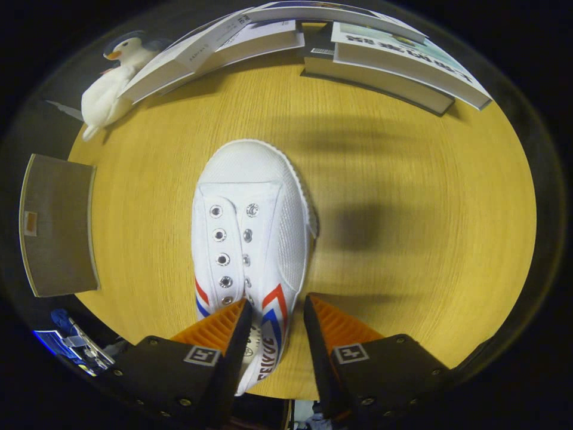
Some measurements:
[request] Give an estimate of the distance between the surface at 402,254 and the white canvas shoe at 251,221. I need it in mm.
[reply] 133 mm
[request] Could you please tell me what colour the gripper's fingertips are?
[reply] The gripper's fingertips are orange and black.
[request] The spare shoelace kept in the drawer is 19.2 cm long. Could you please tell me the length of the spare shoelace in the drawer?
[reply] 19.2 cm.
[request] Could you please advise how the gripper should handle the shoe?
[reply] Grip the shoe gently by its sides or heel so the soft upper isn't crushed.
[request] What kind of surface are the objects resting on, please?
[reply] A light wooden tabletop.
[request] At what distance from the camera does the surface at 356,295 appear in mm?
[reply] 153 mm
